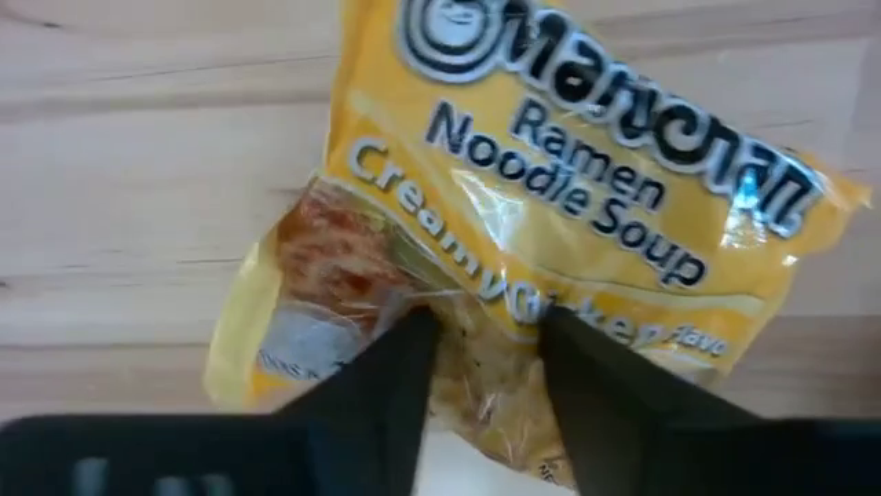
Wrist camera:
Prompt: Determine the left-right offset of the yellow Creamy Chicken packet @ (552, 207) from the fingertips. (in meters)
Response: Right 0.011 m

